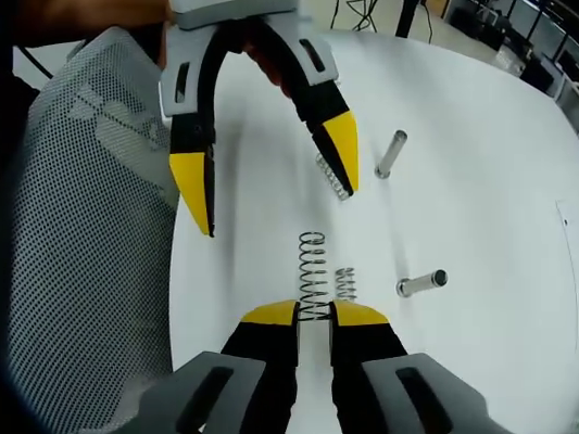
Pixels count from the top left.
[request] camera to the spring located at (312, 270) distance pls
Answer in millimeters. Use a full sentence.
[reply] From where the picture was taken, the spring located at (312, 270) is about 183mm away.
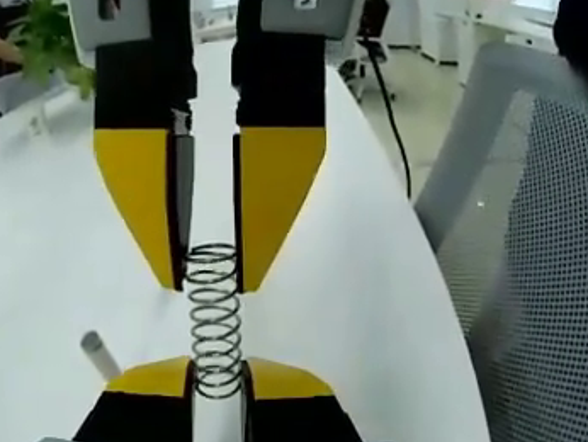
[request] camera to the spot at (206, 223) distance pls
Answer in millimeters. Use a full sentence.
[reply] From where the picture was taken, the spot at (206, 223) is about 325mm away.
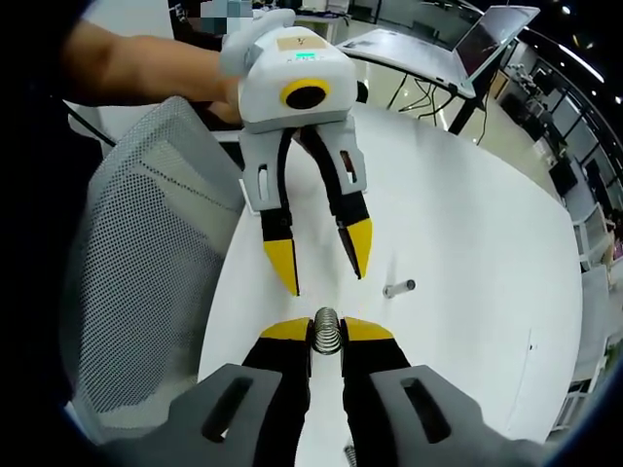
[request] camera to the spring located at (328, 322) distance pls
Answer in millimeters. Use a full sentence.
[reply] From where the picture was taken, the spring located at (328, 322) is about 114mm away.
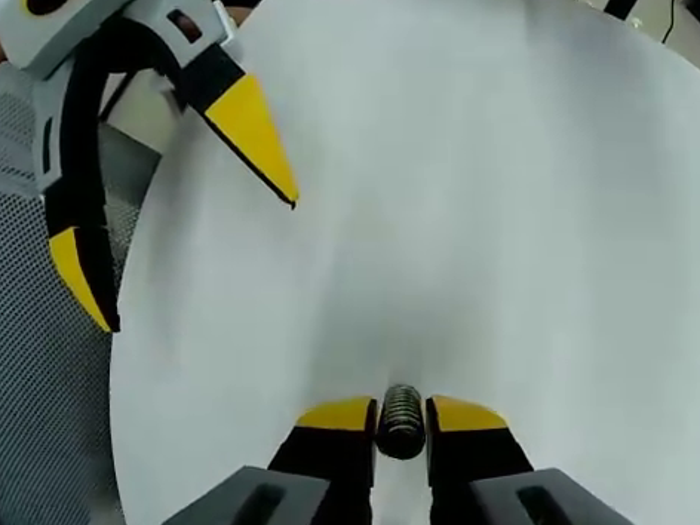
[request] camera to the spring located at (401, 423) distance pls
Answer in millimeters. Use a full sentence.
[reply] From where the picture was taken, the spring located at (401, 423) is about 100mm away.
